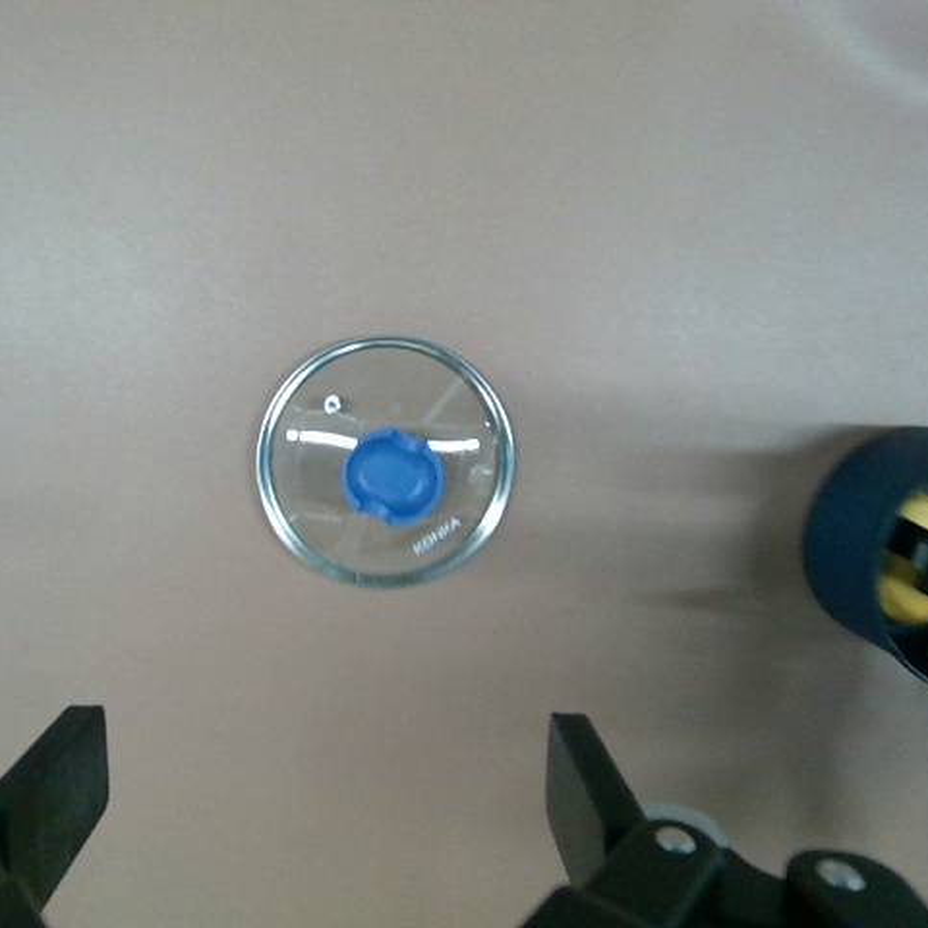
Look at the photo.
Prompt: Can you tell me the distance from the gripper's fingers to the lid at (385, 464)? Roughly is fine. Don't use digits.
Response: thirty centimetres

